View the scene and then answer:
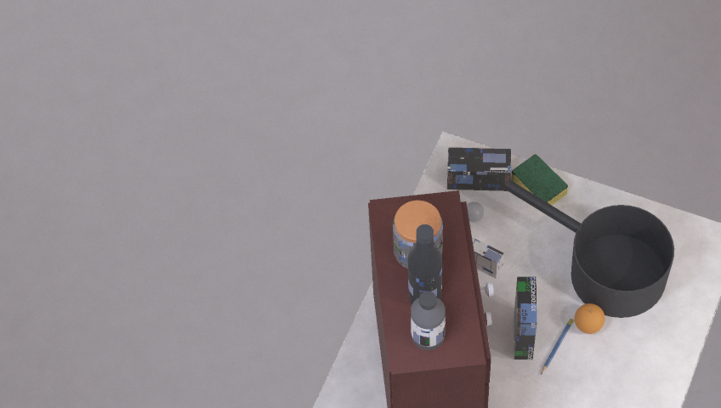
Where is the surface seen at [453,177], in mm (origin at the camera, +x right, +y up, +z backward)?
(194, 56, -3686)

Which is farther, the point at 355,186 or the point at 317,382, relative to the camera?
the point at 355,186

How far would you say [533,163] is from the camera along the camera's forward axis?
371.5 centimetres

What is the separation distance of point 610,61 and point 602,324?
140.3 cm

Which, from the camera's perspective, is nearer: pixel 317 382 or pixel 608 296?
pixel 608 296

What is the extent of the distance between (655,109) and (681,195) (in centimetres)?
27.2

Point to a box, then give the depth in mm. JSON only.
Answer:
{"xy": [479, 168], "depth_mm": 3668}

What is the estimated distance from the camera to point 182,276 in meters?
4.460

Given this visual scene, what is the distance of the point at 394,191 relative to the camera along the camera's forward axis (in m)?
4.568

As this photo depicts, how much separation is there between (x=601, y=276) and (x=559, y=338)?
17.0 cm

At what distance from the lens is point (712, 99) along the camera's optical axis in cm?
468.3

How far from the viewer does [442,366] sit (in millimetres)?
3116

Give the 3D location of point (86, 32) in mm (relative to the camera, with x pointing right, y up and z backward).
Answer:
(-756, 472, -4865)

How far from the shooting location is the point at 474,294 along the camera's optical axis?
318.9 centimetres

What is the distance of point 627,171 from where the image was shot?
4576mm

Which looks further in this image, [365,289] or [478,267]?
[365,289]

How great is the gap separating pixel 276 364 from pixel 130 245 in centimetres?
51.4

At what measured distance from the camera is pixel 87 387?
14.141ft
